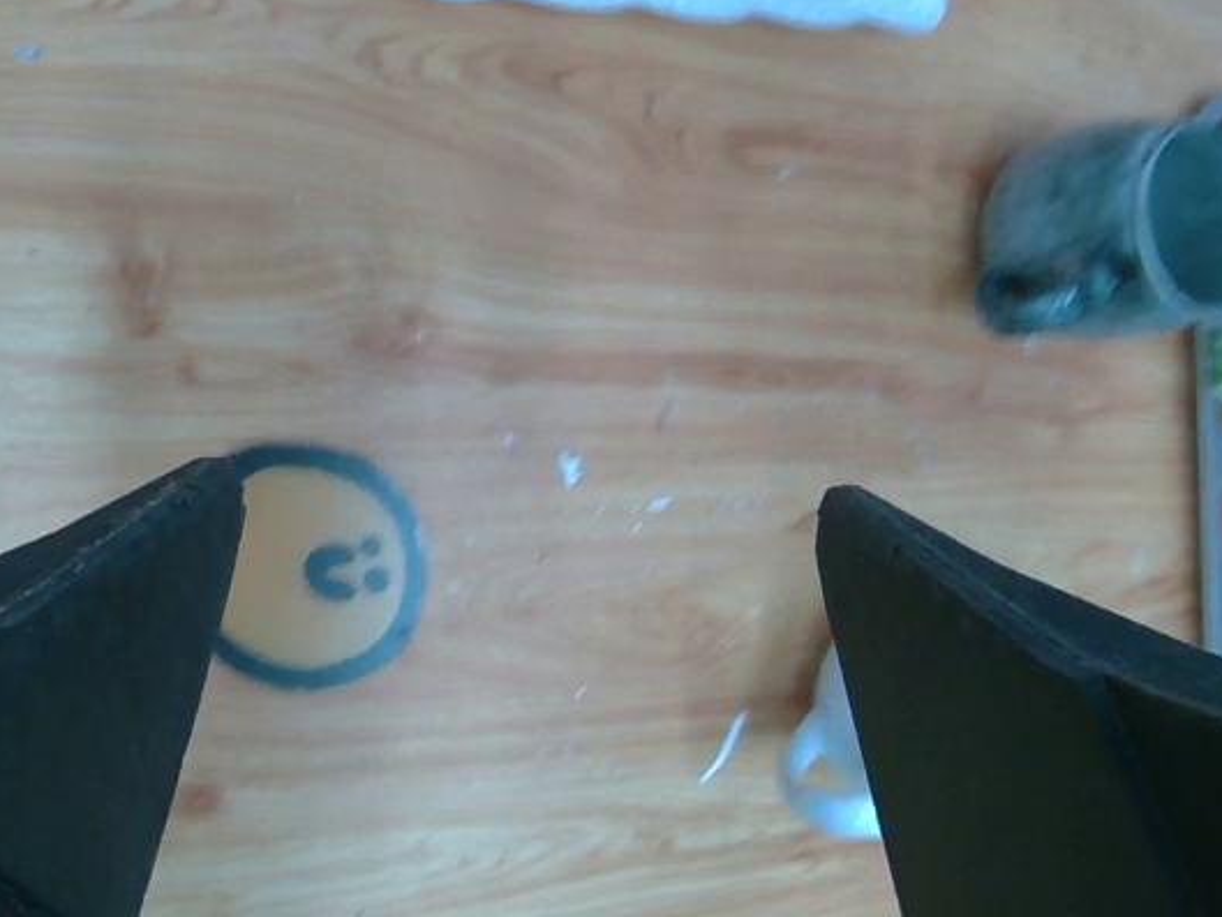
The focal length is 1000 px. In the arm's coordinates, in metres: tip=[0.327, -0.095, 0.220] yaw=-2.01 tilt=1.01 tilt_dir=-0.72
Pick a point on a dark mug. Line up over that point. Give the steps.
Dark mug: pixel (1121, 213)
Going straight down, the gripper lands at: (284, 463)
Gap right in the image ≈ 0.307 m
Gap up in the image ≈ 0.103 m
Image right, in the arm's axes = (cos(yaw), sin(yaw)) = (cos(-2.01), sin(-2.01)) = (-0.425, -0.905)
Image up, in the arm's axes = (-sin(yaw), cos(yaw)) = (0.905, -0.425)
Move = gap right × image right + gap up × image up = 0.307 × (-0.425, -0.905) + 0.103 × (0.905, -0.425) = (-0.037, -0.322) m
Target = tip + move = (0.327, -0.095) + (-0.037, -0.322) = (0.290, -0.417) m
Length of the move = √((-0.037)² + (-0.322)²) = 0.324 m
Lined up before moving (within 0.02 m)? 0.324 ≥ 0.02, so no
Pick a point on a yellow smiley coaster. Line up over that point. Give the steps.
Yellow smiley coaster: pixel (326, 599)
Going straight down, the gripper lands at: (284, 463)
Gap right in the image ≈ 0.016 m
Gap up in the image ≈ -0.046 m
Image right, in the arm's axes = (cos(yaw), sin(yaw)) = (cos(-2.01), sin(-2.01)) = (-0.425, -0.905)
Image up, in the arm's axes = (-sin(yaw), cos(yaw)) = (0.905, -0.425)
Move = gap right × image right + gap up × image up = 0.016 × (-0.425, -0.905) + (-0.046) × (0.905, -0.425) = (-0.048, 0.005) m
Target = tip + move = (0.327, -0.095) + (-0.048, 0.005) = (0.279, -0.090) m
Length of the move = √((-0.048)² + 0.005²) = 0.048 m
Lined up before moving (within 0.02 m)? 0.048 ≥ 0.02, so no
